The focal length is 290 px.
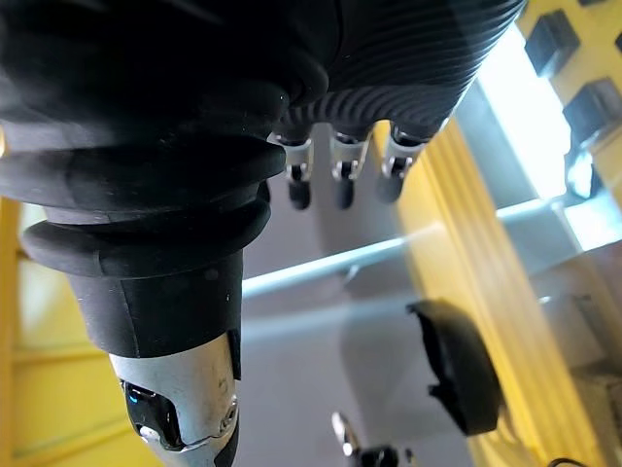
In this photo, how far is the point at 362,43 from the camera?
0.077 m

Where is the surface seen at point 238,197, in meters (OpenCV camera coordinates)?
(-0.016, -0.012, 0.071)

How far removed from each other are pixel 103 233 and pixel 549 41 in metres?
0.908

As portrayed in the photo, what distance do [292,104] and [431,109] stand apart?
0.060 m

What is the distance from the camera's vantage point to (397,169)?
0.172m

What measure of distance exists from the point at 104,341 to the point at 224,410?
0.048 metres

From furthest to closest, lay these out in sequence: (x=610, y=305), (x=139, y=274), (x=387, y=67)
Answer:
(x=610, y=305), (x=387, y=67), (x=139, y=274)

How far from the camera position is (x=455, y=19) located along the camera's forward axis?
0.075 metres

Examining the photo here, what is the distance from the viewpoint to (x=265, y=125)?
0.224 feet

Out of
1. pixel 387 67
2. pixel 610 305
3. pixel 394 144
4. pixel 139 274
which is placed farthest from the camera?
pixel 610 305

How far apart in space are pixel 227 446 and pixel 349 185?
0.518 feet

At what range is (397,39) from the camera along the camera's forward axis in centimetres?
7.8

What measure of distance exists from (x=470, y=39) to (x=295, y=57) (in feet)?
0.172

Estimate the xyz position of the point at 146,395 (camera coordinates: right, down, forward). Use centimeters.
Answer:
(-4.8, 4.6, 9.0)

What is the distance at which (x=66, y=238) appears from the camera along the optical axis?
2.37 inches

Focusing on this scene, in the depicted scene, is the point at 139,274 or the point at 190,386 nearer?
the point at 139,274

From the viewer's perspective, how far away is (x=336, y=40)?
0.227 ft

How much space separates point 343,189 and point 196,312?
14.4 cm

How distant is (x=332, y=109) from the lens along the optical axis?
0.112 m

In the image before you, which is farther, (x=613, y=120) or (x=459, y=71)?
(x=613, y=120)

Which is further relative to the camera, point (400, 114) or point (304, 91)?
point (400, 114)

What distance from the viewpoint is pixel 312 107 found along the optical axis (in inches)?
4.57

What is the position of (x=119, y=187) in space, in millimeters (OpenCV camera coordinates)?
(-32, -10, 51)
